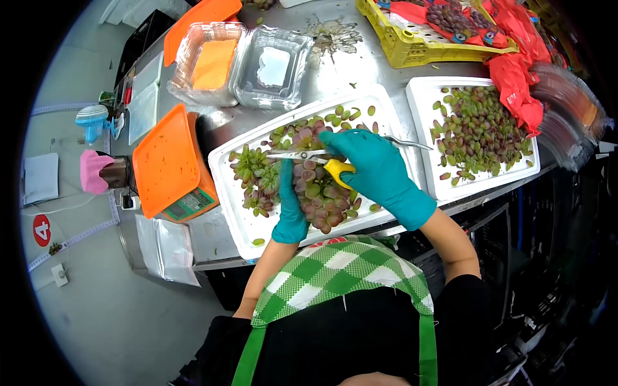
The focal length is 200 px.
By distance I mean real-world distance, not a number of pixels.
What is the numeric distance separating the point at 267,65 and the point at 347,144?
0.303 m

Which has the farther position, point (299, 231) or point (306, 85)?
point (306, 85)

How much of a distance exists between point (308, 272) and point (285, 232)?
0.112 m

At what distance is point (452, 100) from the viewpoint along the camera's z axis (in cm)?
38.4

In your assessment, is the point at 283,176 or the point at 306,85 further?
the point at 306,85

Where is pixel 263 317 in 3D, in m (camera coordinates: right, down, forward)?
(-0.062, 0.126, 0.175)

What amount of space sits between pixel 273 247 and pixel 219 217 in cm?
30.6

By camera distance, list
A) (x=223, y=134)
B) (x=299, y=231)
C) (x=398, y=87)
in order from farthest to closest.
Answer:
(x=223, y=134) > (x=398, y=87) > (x=299, y=231)

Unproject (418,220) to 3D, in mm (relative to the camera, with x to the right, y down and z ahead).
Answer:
(123, 29, 232)

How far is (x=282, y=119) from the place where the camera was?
416 mm

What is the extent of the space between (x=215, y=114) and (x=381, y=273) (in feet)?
1.931

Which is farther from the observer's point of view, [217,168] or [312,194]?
[217,168]

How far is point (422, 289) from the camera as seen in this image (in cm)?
18.6

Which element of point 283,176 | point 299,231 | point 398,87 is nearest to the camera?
point 283,176

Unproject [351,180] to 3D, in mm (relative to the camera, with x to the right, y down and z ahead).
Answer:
(37, -22, 245)

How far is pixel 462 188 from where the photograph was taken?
414 millimetres

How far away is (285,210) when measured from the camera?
0.300 metres

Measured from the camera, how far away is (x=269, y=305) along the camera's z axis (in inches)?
7.33

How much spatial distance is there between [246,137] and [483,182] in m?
0.636

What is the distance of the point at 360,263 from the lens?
202mm

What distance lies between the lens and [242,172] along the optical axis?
41.4 cm

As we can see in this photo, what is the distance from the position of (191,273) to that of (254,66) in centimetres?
67.1

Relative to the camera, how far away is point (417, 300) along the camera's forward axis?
169mm
